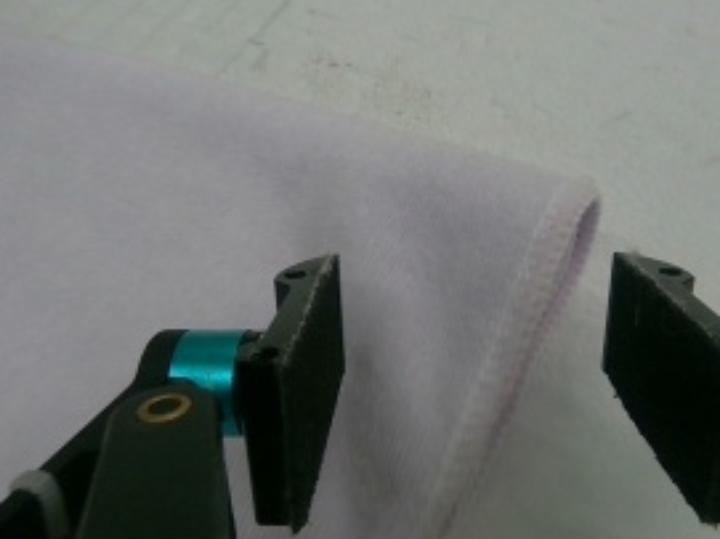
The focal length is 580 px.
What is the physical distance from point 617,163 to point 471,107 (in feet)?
0.148

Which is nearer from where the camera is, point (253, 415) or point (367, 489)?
point (253, 415)

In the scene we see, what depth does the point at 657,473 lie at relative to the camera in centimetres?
10.5

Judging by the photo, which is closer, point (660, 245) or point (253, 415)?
point (253, 415)

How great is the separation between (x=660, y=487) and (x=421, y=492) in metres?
0.049

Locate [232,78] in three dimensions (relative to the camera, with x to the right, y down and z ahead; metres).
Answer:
(-0.041, -0.063, 0.196)

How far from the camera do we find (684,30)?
167mm

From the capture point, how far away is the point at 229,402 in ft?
0.250

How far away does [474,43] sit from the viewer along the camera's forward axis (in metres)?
0.182

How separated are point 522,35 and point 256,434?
15.6 centimetres

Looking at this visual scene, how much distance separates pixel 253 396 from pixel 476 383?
0.132 feet

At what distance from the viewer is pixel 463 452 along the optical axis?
9.2 centimetres

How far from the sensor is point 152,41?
217 millimetres

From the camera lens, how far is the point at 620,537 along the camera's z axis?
101mm

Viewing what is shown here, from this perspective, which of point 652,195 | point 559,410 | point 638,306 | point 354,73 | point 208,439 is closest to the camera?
point 208,439

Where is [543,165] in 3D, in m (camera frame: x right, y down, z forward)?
(0.049, -0.028, 0.150)

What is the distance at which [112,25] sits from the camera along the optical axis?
22.7 cm

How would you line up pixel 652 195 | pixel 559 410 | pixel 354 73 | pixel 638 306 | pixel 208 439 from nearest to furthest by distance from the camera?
pixel 208 439
pixel 638 306
pixel 559 410
pixel 652 195
pixel 354 73

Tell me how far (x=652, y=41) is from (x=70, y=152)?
0.584 ft

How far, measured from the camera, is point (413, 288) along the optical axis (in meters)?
0.112

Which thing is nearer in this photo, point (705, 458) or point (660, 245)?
point (705, 458)

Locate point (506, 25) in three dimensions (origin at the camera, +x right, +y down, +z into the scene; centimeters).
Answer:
(4.7, -7.9, 18.3)

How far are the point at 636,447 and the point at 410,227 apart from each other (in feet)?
0.207
